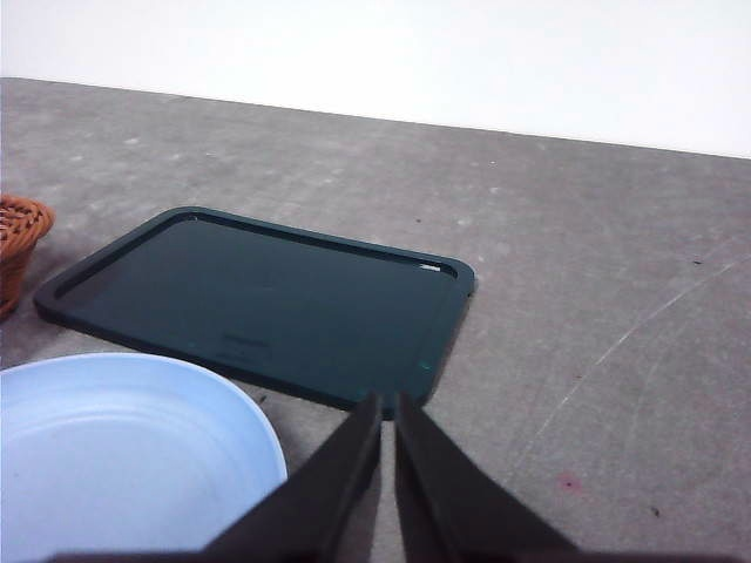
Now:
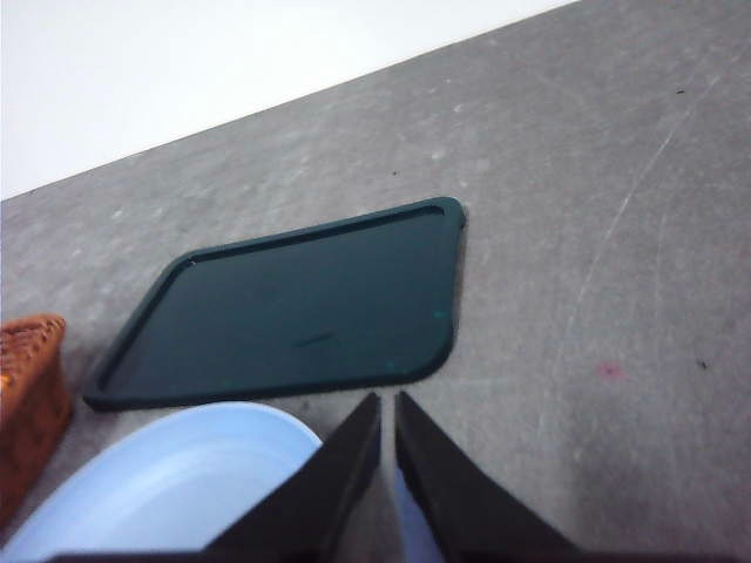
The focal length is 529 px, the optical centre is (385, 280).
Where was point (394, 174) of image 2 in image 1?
[418, 221]
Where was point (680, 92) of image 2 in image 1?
[696, 262]
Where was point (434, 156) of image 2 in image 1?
[460, 222]
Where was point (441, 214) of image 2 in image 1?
[453, 276]
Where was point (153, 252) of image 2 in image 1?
[156, 191]
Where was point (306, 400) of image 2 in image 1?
[266, 394]
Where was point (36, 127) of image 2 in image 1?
[88, 27]
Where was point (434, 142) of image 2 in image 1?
[464, 209]
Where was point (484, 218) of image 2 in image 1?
[490, 296]
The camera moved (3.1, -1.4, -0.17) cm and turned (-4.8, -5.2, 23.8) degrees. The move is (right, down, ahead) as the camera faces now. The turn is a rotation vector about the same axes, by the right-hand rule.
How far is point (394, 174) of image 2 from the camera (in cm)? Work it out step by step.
In image 1: (418, 221)
Lens distortion: small
Corrected for the turn = (418, 221) rotated by (4.8, 5.2, -23.8) degrees = (429, 158)
Parallax in x = 429 - 394 = 35 px
Pixels from centre = 429 - 385 = 44 px
Depth = (focal length · move right - pixels from centre · move ahead) / parallax = (529 · 3.1 - 44 · (-0.17)) / 35 = (1639.9 - (-7.48)) / 35 = 1647.38 / 35 = 47.1 cm
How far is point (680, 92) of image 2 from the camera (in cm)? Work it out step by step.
In image 1: (696, 262)
Lens distortion: small
Corrected for the turn = (696, 262) rotated by (4.8, 5.2, -23.8) degrees = (723, 72)
Parallax in x = 723 - 680 = 43 px
Pixels from centre = 723 - 385 = 338 px
Depth = (focal length · move right - pixels from centre · move ahead) / parallax = (529 · 3.1 - 338 · (-0.17)) / 43 = (1639.9 - (-57.46)) / 43 = 1697.36 / 43 = 39.5 cm
